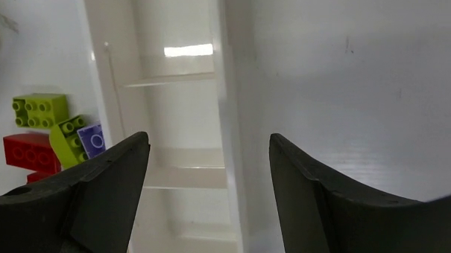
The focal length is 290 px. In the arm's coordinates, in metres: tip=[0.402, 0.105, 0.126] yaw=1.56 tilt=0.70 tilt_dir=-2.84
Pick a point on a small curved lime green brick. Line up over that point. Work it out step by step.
Small curved lime green brick: pixel (39, 111)
Spot straight below the gripper: (228, 116)
Offset right in the image ≈ -0.198 m
Offset up in the image ≈ -0.017 m
Image right, in the arm's axes = (cos(yaw), sin(yaw)) = (cos(1.56), sin(1.56)) = (0.011, 1.000)
Image up, in the arm's axes = (-sin(yaw), cos(yaw)) = (-1.000, 0.011)
Move = offset right * image right + offset up * image up = -0.198 * (0.011, 1.000) + (-0.017) * (-1.000, 0.011) = (0.015, -0.198) m
New position = tip + move = (0.402, 0.105) + (0.015, -0.198) = (0.417, -0.093) m
Distance to move = sqrt(0.015^2 + (-0.198)^2) = 0.199 m
Lined up before moving (within 0.02 m)? 0.199 >= 0.02, so no
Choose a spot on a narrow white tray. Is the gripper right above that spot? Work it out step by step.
Narrow white tray: pixel (150, 7)
Spot straight below the gripper: (228, 116)
Offset right in the image ≈ -0.080 m
Offset up in the image ≈ 0.078 m
Image right, in the arm's axes = (cos(yaw), sin(yaw)) = (cos(1.56), sin(1.56)) = (0.011, 1.000)
Image up, in the arm's axes = (-sin(yaw), cos(yaw)) = (-1.000, 0.011)
Move = offset right * image right + offset up * image up = -0.080 * (0.011, 1.000) + 0.078 * (-1.000, 0.011) = (-0.079, -0.079) m
New position = tip + move = (0.402, 0.105) + (-0.079, -0.079) = (0.323, 0.026) m
Distance to move = sqrt((-0.079)^2 + (-0.079)^2) = 0.112 m
Lined up (within 0.02 m)? 0.112 >= 0.02, so no
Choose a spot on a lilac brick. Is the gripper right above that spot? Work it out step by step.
Lilac brick: pixel (90, 134)
Spot straight below the gripper: (228, 116)
Offset right in the image ≈ -0.141 m
Offset up in the image ≈ -0.036 m
Image right, in the arm's axes = (cos(yaw), sin(yaw)) = (cos(1.56), sin(1.56)) = (0.011, 1.000)
Image up, in the arm's axes = (-sin(yaw), cos(yaw)) = (-1.000, 0.011)
Move = offset right * image right + offset up * image up = -0.141 * (0.011, 1.000) + (-0.036) * (-1.000, 0.011) = (0.034, -0.141) m
New position = tip + move = (0.402, 0.105) + (0.034, -0.141) = (0.436, -0.036) m
Distance to move = sqrt(0.034^2 + (-0.141)^2) = 0.145 m
Lined up (within 0.02 m)? 0.145 >= 0.02, so no
